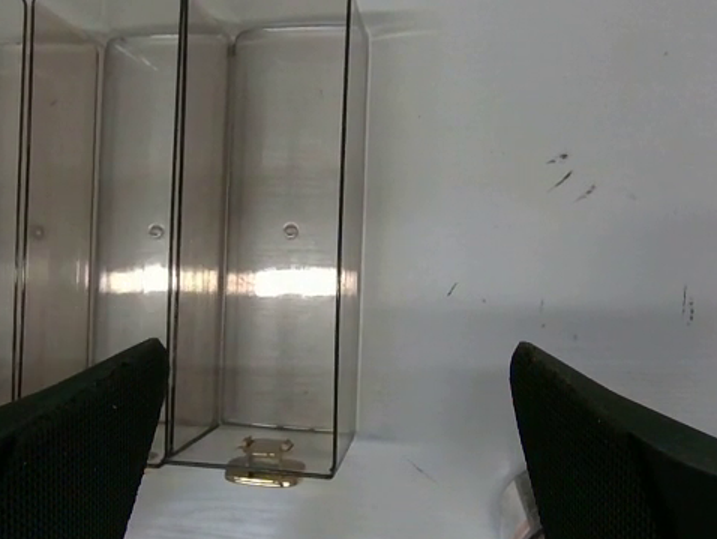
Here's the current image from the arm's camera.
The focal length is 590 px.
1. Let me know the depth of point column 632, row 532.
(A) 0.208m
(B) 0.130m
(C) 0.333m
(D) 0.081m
(D) 0.081m
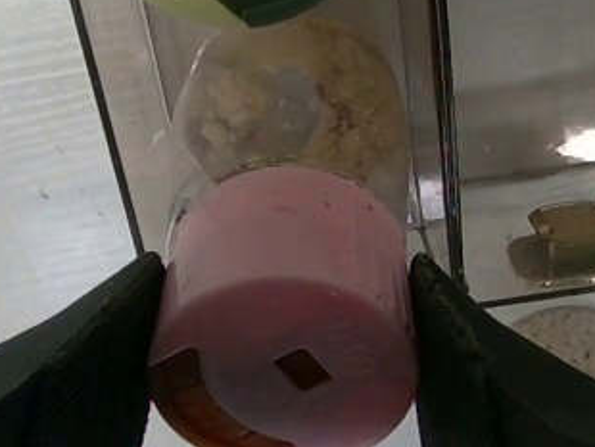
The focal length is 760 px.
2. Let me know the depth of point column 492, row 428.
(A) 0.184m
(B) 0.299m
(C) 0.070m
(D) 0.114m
(C) 0.070m
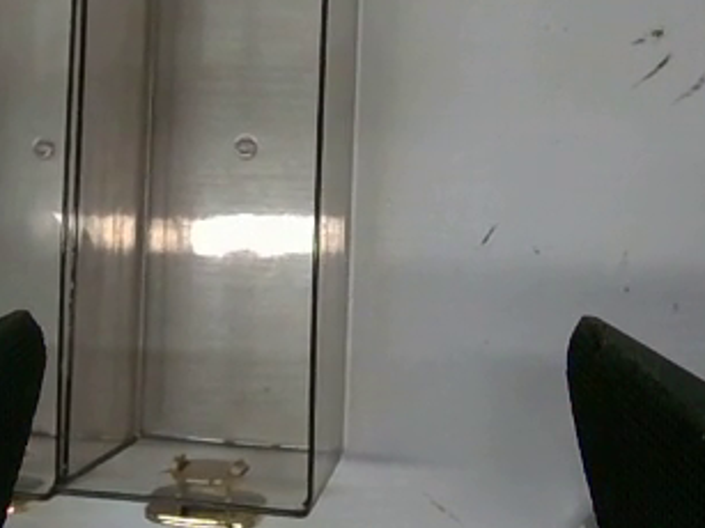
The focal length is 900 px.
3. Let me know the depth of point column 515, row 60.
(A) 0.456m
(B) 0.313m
(B) 0.313m
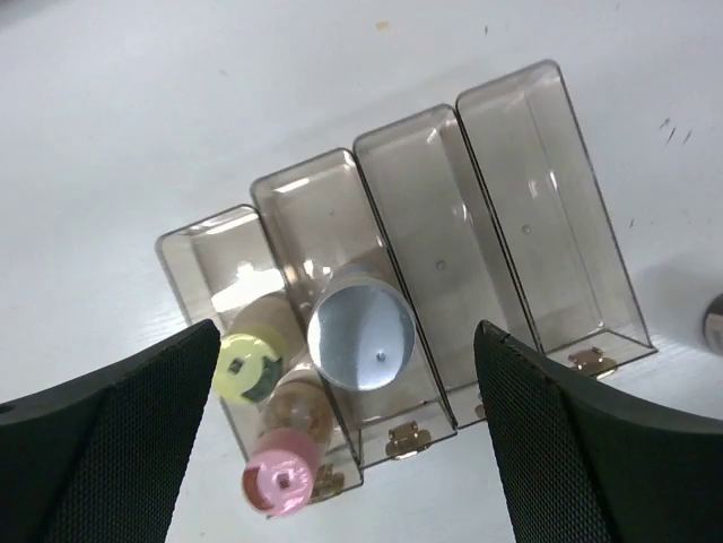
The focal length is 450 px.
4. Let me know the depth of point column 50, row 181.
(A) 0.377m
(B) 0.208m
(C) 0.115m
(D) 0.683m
(A) 0.377m
